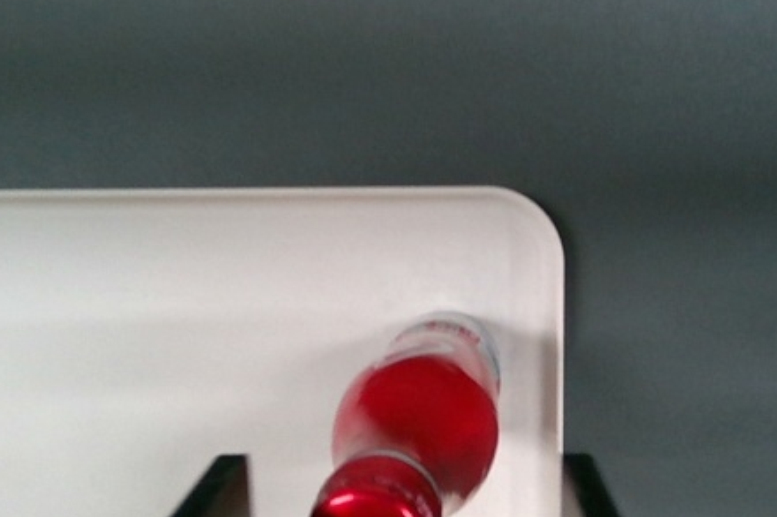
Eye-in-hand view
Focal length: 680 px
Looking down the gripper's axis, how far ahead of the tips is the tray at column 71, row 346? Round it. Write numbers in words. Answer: seventeen centimetres
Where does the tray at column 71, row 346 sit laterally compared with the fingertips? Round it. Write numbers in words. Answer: left seventeen centimetres
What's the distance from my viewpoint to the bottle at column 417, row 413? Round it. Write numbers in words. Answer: nineteen centimetres
